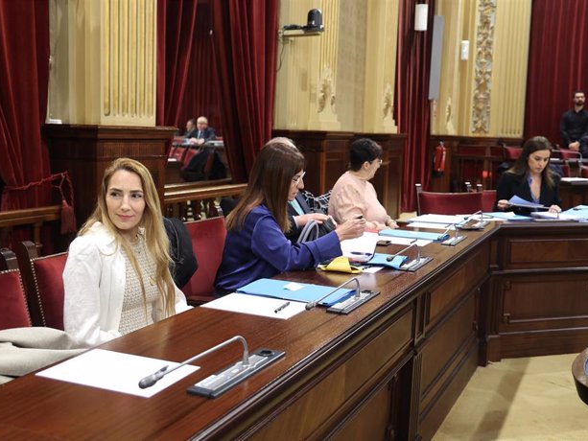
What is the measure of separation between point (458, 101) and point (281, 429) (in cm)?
1056

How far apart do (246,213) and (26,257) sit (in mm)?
951

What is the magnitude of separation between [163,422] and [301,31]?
16.9 feet

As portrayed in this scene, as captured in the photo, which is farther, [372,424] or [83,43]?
[83,43]

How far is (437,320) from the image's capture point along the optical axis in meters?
3.25

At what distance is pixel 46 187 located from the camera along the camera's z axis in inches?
154

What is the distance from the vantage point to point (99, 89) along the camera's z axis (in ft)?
13.2

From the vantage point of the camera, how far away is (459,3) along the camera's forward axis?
1114 centimetres

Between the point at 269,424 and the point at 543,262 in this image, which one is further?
the point at 543,262

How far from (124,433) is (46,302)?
3.73ft

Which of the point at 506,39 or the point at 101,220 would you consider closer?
the point at 101,220

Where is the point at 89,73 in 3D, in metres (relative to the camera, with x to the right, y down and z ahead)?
(-1.11, -0.80, 4.06)

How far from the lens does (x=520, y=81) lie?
12.3 metres

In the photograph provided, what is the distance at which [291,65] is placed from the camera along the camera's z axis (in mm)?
6369

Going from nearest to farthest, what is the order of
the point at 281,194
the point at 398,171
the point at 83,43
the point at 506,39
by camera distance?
the point at 281,194 → the point at 83,43 → the point at 398,171 → the point at 506,39

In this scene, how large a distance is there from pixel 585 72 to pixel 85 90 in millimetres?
10553

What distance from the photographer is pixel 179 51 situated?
4937 millimetres

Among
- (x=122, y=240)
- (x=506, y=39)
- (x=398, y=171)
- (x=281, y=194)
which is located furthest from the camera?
(x=506, y=39)

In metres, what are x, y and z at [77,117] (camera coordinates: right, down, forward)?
(-1.19, -0.57, 4.12)

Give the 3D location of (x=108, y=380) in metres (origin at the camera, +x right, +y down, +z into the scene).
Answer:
(-0.40, 0.35, 1.62)

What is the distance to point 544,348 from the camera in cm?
469

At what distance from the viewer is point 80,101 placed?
4.11 m

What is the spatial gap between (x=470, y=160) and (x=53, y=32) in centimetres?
838
